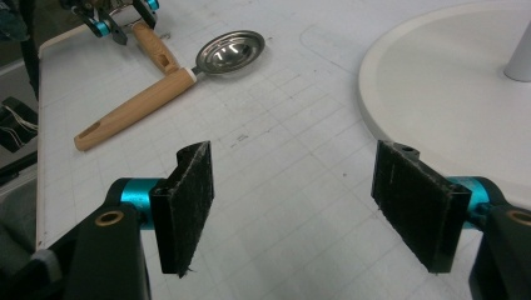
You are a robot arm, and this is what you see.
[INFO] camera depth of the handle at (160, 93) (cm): 25
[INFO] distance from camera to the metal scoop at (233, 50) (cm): 28
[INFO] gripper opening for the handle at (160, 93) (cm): 2
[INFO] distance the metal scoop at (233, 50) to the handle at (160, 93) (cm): 9
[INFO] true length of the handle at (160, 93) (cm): 12
